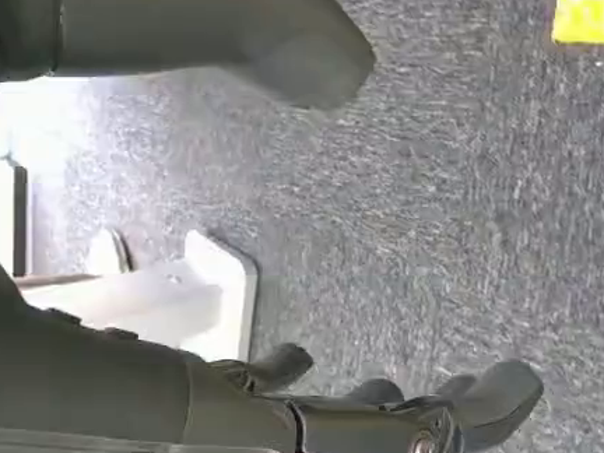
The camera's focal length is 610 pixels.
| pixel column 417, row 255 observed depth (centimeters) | 84 |
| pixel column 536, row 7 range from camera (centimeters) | 67 |
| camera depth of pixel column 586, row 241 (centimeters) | 63 |
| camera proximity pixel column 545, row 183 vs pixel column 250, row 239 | pixel column 545, row 183 |
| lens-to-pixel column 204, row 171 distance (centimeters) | 134 |
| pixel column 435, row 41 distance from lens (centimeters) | 79 |
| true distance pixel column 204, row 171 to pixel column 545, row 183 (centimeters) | 84 |
